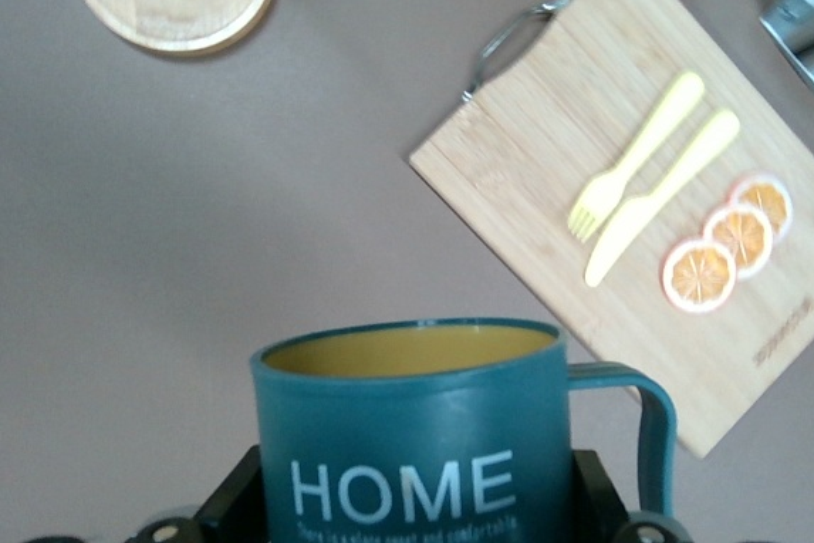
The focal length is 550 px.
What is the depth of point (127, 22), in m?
0.38
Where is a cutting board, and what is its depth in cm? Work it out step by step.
Position in the image: (513, 158)
Endpoints: (522, 56), (802, 348)
Apparent span = sqrt((802 - 522)^2 + (348 - 56)^2) = 405 px
Physical span ≈ 32.2 cm
Depth = focal length * physical span / apparent span = 550 * 32.2 / 405 = 43.7 cm
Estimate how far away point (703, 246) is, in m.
0.42
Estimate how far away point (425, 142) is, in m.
0.40
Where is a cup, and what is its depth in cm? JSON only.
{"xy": [415, 445], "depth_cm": 10.2}
